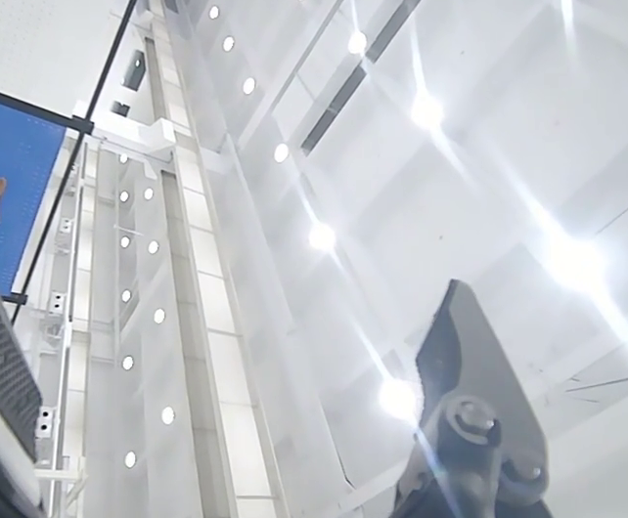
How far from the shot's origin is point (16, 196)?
2.393m

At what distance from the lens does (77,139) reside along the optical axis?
229.2 cm

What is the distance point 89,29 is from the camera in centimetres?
193.0

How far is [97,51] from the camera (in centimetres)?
200.3

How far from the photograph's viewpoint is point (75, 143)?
2.303 m

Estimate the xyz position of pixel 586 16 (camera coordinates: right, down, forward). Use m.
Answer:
(1.916, -1.725, 3.638)

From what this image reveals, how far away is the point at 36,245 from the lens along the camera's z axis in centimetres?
269.3

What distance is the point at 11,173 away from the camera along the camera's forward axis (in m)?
2.285

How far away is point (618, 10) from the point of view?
11.424 ft

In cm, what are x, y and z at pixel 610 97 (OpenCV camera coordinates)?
(200.6, -110.6, 355.6)

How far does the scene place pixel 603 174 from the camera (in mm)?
3607

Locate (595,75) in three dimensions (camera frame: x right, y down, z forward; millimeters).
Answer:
(1952, -1287, 3638)
